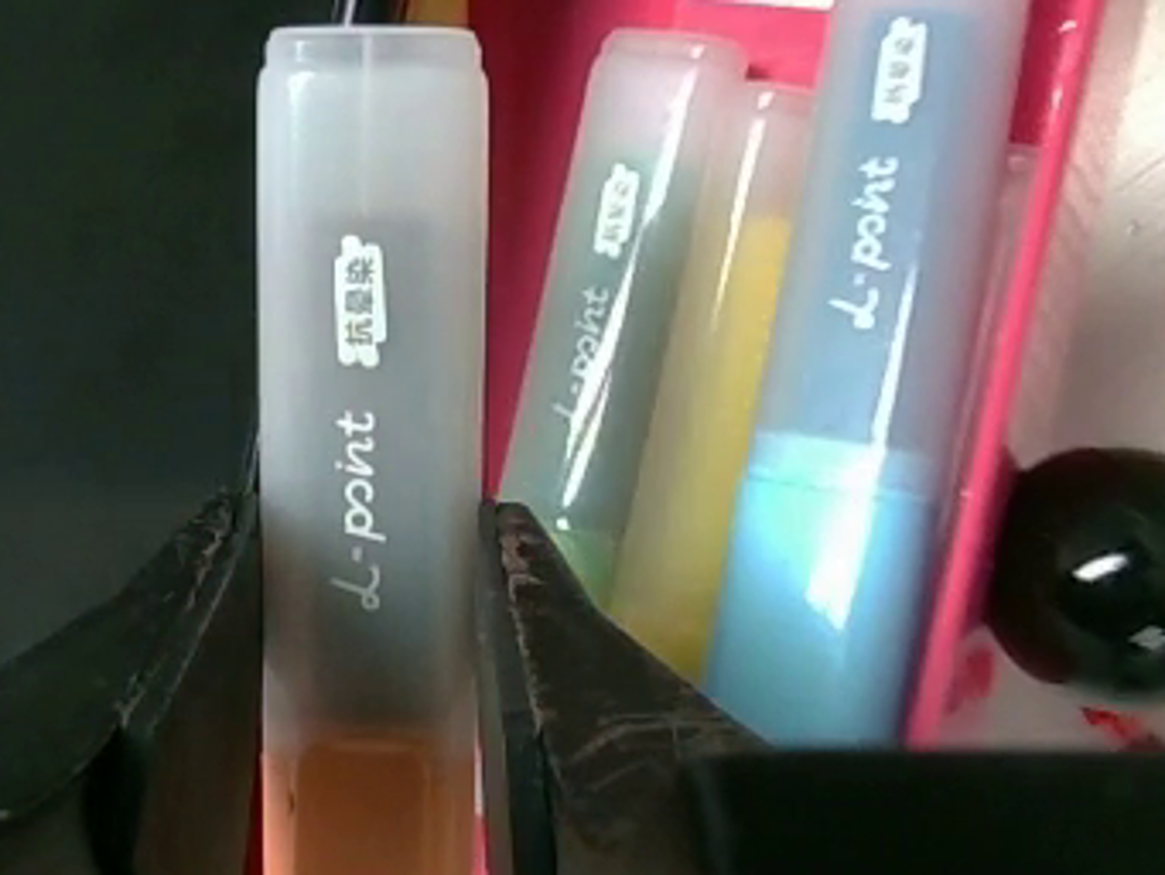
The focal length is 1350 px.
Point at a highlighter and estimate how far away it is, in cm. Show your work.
Pixel: (893, 251)
Endpoints: (785, 286), (980, 323)
Size in the image = √((980 - 785)² + (323 - 286)²) = 198 px
Real size ≈ 2.3 cm
Depth = focal length · real size / size in the image = 1350 · 2.3 / 198 = 15.7 cm
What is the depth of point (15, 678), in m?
0.094
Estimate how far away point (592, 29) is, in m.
0.205
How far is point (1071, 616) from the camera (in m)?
0.146
